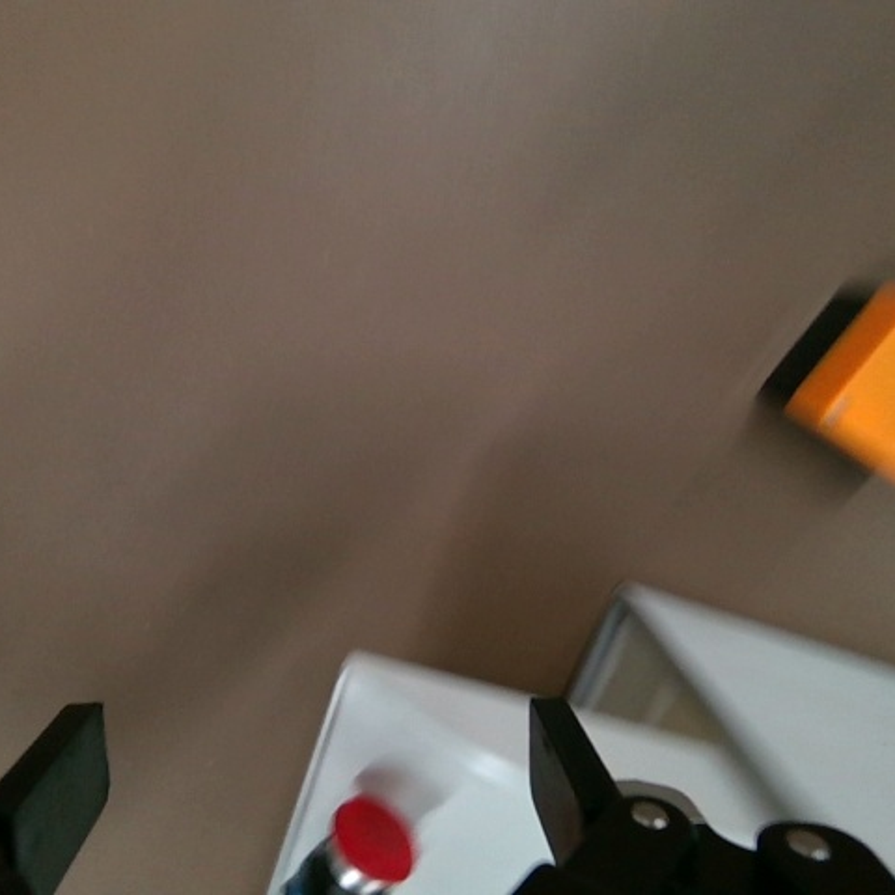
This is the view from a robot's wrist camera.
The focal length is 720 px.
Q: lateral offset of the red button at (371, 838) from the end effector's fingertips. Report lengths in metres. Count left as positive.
-0.014
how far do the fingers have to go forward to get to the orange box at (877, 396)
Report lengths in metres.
0.193
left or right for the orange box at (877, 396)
right
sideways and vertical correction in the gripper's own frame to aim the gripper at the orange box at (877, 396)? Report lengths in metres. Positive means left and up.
-0.263, 0.064
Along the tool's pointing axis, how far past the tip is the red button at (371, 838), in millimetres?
116
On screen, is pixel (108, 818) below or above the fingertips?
below
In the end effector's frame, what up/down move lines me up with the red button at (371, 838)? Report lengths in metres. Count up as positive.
-0.112
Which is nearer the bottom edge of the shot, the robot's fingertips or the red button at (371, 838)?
the red button at (371, 838)
